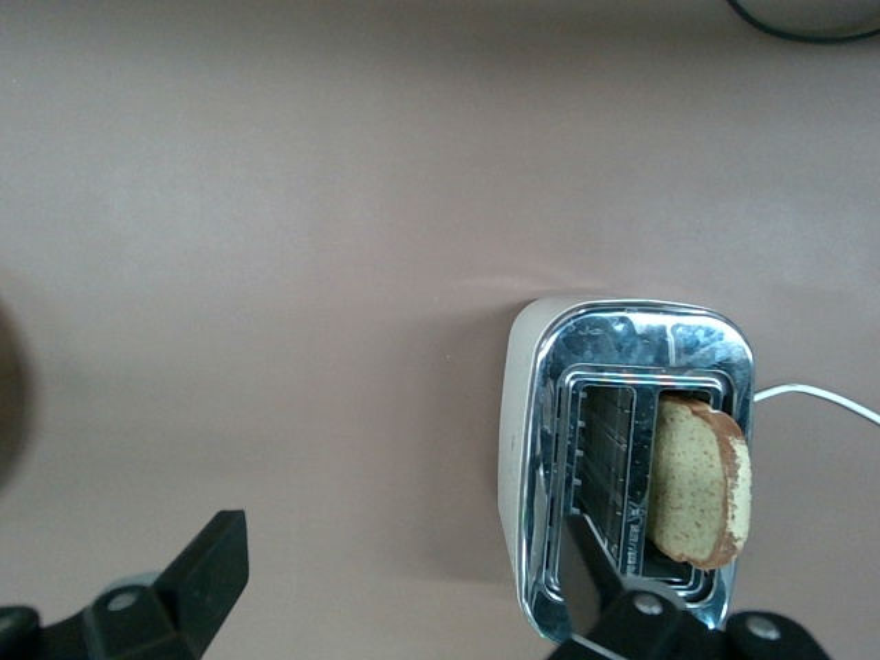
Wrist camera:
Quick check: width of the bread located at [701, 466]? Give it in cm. Roughly 6.3 cm
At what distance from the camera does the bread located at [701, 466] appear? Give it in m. Roughly 0.337 m
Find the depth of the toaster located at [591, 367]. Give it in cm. Roughly 35.3 cm
